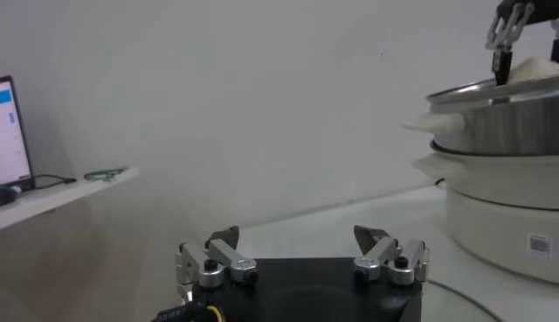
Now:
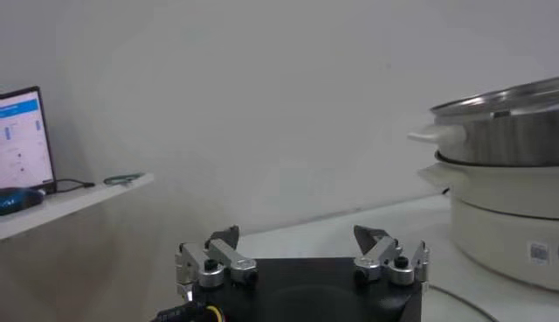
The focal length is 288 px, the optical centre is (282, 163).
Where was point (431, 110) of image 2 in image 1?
[427, 98]
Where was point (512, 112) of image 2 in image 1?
[511, 99]
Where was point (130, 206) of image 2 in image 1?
[115, 202]
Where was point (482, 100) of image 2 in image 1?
[480, 87]
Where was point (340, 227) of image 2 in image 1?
[333, 220]
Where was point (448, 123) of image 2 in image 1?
[445, 111]
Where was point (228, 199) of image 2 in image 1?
[217, 194]
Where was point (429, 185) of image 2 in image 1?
[424, 176]
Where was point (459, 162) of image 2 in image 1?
[456, 151]
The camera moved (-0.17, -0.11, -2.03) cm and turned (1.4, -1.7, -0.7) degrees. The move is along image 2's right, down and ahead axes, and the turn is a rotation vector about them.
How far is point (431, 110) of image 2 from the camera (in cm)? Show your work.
In image 1: (427, 98)
Lens distortion: small
Without the rotation = (427, 98) rotated by (-1.4, 1.7, 0.7) degrees = (438, 106)
Disparity in x = 438 − 431 = 7 px, too small to triangulate
Depth by eye ≈ 41.9 cm
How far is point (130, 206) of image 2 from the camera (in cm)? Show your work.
In image 1: (115, 202)
Lens distortion: small
Without the rotation = (115, 202) rotated by (-1.4, 1.7, 0.7) degrees = (125, 207)
Disparity in x = 125 − 130 = -5 px, too small to triangulate
Depth by eye ≈ 77.9 cm
